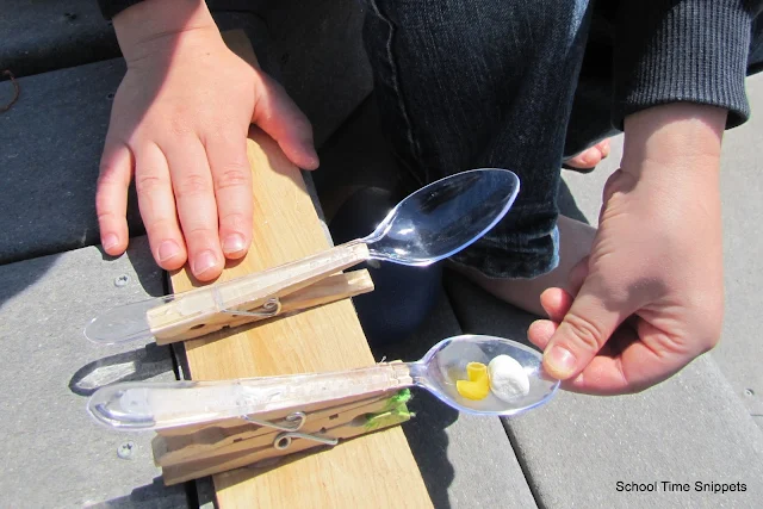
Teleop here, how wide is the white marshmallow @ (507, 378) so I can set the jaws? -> I'd put it at 0.5 inches.
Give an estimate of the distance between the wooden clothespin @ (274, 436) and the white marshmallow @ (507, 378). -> The distance is about 3.1 inches.
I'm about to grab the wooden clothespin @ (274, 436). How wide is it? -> I'd say 0.4 inches.
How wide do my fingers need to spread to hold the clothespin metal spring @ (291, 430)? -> Close to 0.5 inches.
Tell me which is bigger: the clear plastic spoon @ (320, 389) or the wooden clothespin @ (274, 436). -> bigger is the clear plastic spoon
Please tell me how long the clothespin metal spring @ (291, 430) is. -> It's about 1.2 inches long.
